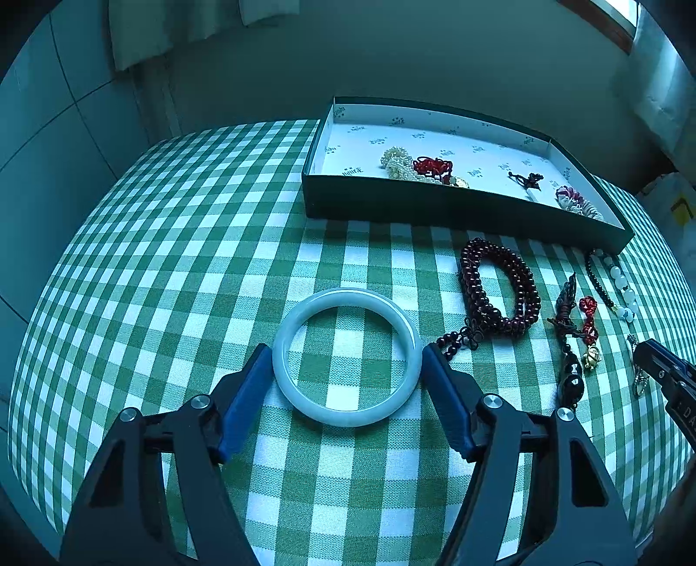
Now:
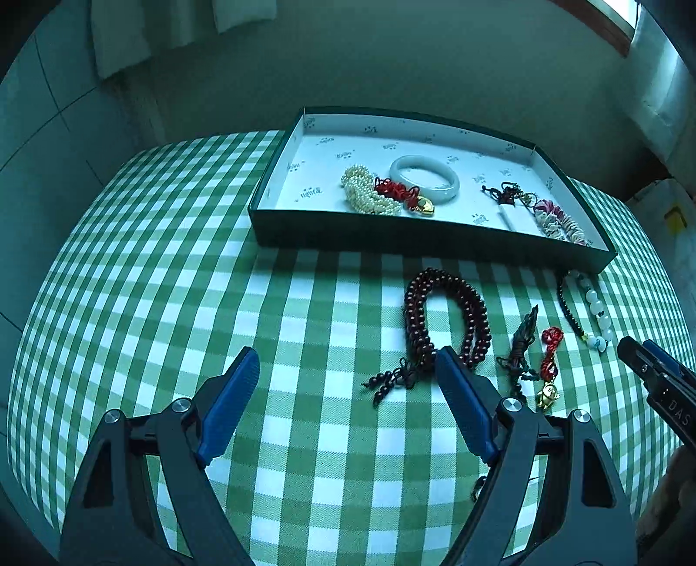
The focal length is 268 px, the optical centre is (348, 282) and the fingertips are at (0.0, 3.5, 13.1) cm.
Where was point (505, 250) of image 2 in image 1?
[538, 226]
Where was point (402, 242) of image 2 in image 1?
[449, 215]
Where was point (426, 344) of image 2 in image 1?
[487, 304]
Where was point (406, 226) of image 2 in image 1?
[455, 199]
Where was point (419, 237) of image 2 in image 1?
[464, 210]
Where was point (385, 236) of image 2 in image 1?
[433, 208]
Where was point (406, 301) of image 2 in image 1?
[462, 266]
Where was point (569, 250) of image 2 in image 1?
[594, 228]
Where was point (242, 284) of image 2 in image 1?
[292, 252]
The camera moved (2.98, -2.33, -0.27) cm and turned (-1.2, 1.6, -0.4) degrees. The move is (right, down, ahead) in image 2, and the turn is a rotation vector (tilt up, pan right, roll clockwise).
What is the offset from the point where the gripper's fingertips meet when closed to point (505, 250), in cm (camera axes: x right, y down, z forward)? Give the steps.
In image 1: (538, 226)
Lens distortion: too large to triangulate
Depth ≈ 17.1 cm
Right of the camera ≈ 11.5 cm
Down from the camera ≈ -2.3 cm
From the fingertips = (right, down, depth) - fingertips = (11.5, -2.3, 17.1) - (0.0, 3.5, 13.1) = (11.5, -5.8, 4.0) cm
Between the fingers? no
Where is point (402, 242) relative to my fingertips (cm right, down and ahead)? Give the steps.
In image 1: (449, 215)
Lens distortion: too large to triangulate
Depth ≈ 17.3 cm
Right of the camera = (x - centre x) · depth / focal length = (402 - 348) · 17.3 / 268 = 3.5 cm
Down from the camera = (y - centre y) · depth / focal length = (242 - 282) · 17.3 / 268 = -2.6 cm
From the fingertips = (right, down, depth) - fingertips = (3.5, -2.6, 17.3) - (0.0, 3.5, 13.1) = (3.5, -6.1, 4.2) cm
Between the fingers? no
